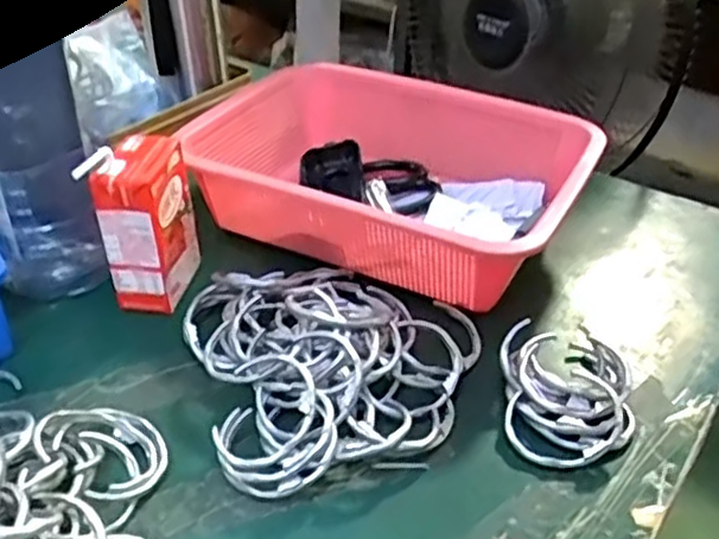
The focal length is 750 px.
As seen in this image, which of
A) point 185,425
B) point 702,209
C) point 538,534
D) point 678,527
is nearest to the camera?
point 538,534

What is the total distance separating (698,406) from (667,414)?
2.5 centimetres

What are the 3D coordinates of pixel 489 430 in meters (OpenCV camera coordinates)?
(0.078, 0.097, 0.451)

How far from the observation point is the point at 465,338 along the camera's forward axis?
0.505 metres

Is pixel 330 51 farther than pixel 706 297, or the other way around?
pixel 330 51

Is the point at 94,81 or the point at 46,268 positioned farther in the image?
the point at 94,81

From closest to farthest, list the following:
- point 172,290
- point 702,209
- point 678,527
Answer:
point 172,290
point 702,209
point 678,527

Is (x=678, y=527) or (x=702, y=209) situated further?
(x=678, y=527)

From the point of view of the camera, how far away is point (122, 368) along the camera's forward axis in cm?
49.0

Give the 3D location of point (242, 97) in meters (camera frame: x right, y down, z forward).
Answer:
(-0.100, -0.146, 0.640)

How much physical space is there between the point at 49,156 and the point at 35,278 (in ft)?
0.296

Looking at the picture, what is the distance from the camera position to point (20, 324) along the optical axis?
1.725 feet

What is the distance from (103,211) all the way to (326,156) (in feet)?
0.687

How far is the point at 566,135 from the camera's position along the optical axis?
0.612 m

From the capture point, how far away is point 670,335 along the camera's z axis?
0.519 meters

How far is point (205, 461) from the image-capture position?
0.428 meters

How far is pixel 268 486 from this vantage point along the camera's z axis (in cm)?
40.2

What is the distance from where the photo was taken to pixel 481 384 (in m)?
0.485

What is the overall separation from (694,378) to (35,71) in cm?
48.7

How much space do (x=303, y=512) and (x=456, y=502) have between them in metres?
0.083

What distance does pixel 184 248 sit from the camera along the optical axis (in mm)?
546

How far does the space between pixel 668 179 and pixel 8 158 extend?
77.29 inches

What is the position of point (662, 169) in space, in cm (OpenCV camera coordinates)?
(85.6, -28.3, 211.9)
